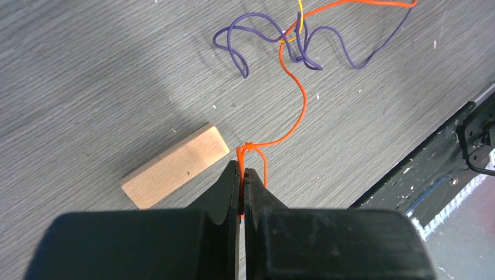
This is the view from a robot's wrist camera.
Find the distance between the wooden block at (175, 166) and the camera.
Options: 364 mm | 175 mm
175 mm
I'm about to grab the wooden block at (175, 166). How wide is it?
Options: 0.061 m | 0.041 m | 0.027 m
0.027 m
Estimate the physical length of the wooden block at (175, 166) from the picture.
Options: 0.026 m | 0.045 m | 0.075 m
0.075 m
